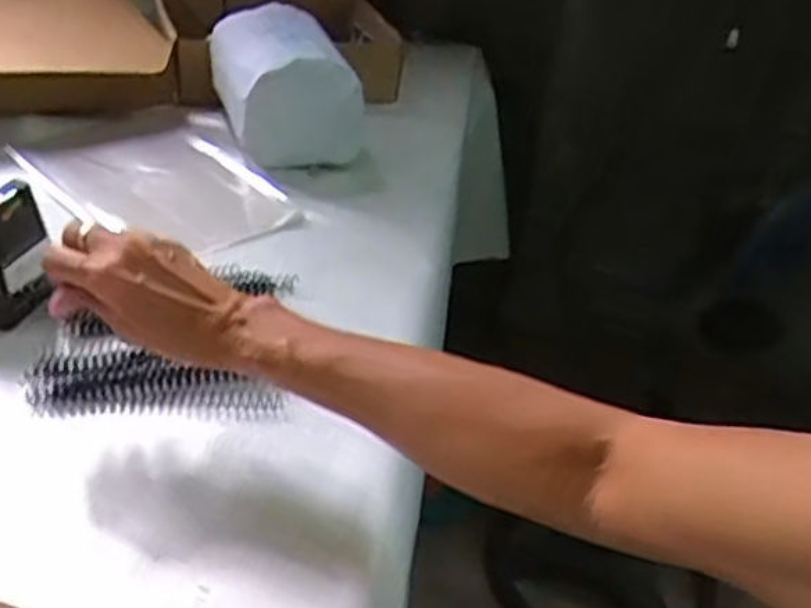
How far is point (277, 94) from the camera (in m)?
0.815
